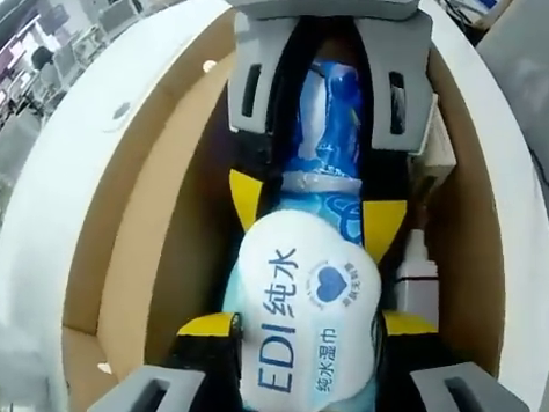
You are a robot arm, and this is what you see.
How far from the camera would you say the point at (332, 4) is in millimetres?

About 66 mm.

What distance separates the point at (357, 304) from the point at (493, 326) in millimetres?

About 67 mm.

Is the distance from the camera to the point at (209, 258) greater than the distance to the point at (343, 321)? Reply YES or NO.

YES.

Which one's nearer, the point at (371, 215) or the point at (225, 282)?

The point at (371, 215).

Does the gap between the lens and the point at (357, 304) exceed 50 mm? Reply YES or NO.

YES.

